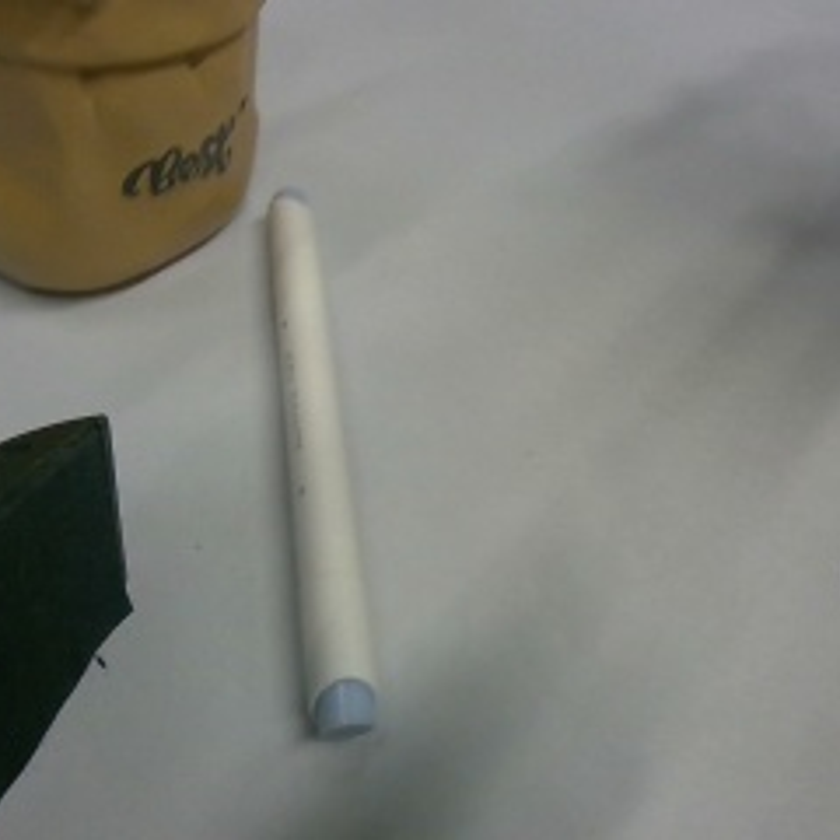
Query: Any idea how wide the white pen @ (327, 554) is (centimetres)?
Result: 1.2
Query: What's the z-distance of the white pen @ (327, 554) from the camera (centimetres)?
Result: 14.9
